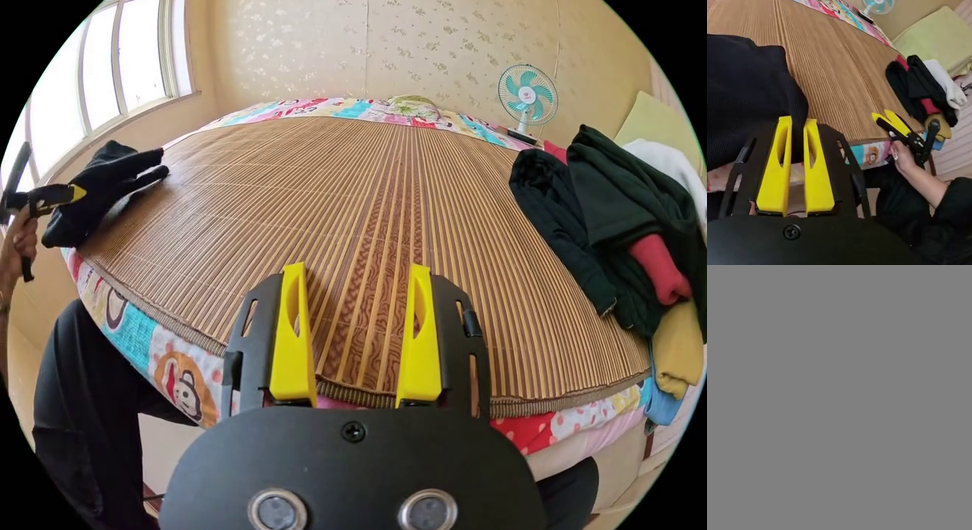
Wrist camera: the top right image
(1) Which of the two, the point at x=775, y=22 or the point at x=882, y=46, is further from the camera? Answer in a sentence.
Solution: Given the point at x=775, y=22 and the point at x=882, y=46, the farther one from the lens is the point at x=882, y=46.
(2) What's the camera's distance to the point at x=863, y=77 (centimeters)? Answer in a sentence.
Solution: Seen from the camera, the point at x=863, y=77 lies at a depth of 61.0cm.
(3) Depth estimate for the point at x=901, y=138, please. Report lengths in centimeters. Answer in a sentence.
Solution: Along the camera's viewing axis, the point at x=901, y=138 is 48.1cm out.
